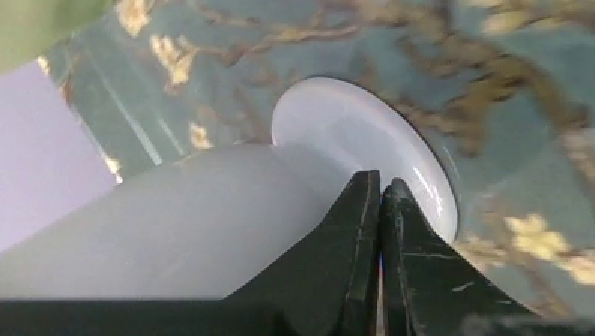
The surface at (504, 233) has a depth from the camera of 6.5 inches.
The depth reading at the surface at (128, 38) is 9.8 inches.
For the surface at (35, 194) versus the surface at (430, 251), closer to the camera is the surface at (430, 251).
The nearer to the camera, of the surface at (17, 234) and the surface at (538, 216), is the surface at (538, 216).
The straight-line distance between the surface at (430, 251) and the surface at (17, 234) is 10.8 inches.
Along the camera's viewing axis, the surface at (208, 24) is 8.0 inches out.
